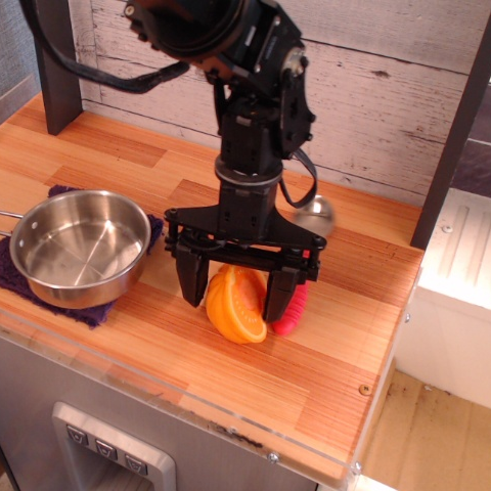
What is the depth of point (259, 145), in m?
0.335
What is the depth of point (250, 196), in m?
0.360
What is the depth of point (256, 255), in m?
0.395
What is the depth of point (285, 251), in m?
0.399
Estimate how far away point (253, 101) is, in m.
0.349
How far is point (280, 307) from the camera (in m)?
0.402
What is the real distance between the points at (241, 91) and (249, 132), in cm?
3.8
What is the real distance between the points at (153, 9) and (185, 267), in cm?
20.1
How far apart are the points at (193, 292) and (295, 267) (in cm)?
7.4
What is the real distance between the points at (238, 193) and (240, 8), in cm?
13.6
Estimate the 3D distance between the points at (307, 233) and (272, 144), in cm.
7.0
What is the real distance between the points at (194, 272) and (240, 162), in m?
0.089
